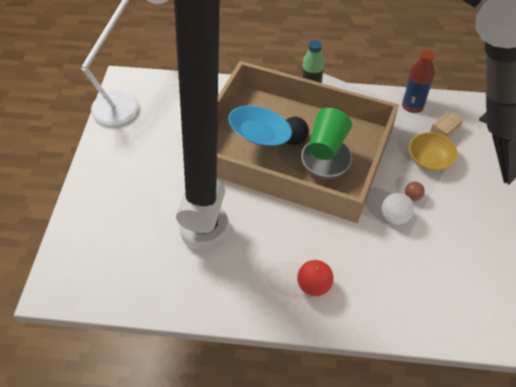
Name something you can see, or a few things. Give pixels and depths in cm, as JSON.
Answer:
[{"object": "plate", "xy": [260, 125], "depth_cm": 132.7}, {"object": "ball", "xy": [397, 208], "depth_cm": 119.6}]

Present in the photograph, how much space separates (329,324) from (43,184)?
1.53 m

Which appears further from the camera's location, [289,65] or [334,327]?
[289,65]

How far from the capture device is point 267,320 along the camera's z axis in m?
1.12

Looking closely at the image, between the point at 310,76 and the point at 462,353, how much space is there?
2.300 feet

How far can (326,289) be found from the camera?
3.642 ft

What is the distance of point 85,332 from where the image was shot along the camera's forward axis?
75.01 inches

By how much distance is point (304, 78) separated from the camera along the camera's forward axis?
4.594 feet

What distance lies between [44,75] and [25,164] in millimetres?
516

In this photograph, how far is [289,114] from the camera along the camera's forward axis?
4.689ft

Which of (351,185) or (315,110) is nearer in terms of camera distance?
(351,185)

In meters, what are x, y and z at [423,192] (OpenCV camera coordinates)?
(0.355, -0.003, 1.254)

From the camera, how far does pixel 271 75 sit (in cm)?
142.1

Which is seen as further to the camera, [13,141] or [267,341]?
[13,141]

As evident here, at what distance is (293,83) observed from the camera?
1.41 meters

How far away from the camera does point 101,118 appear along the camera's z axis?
1405mm

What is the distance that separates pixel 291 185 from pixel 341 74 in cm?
150.7

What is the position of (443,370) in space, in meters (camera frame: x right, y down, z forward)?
(0.580, 0.552, 1.825)
